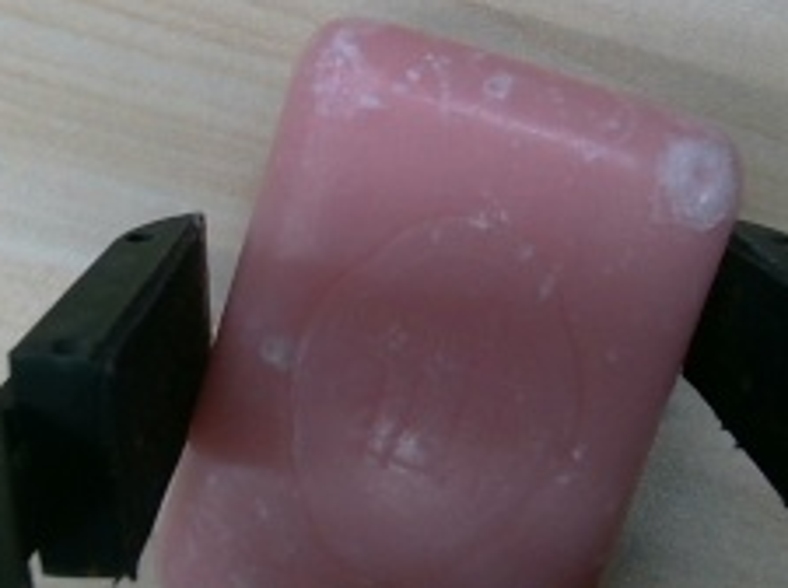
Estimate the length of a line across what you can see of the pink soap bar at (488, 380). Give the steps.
Actual span ≈ 4.4 cm
Endpoints: (230, 304), (653, 429)
Span in the image = √((653 - 230)² + (429 - 304)²) = 441 px
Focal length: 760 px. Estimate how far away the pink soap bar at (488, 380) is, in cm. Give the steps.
Depth = focal length · actual span / span in the image = 760 · 4.4 / 441 = 7.6 cm
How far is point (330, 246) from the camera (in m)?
0.07
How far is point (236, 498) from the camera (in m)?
0.08
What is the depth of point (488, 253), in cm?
7.2
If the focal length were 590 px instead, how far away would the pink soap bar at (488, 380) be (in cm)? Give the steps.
Depth = focal length · actual span / span in the image = 590 · 4.4 / 441 = 5.9 cm
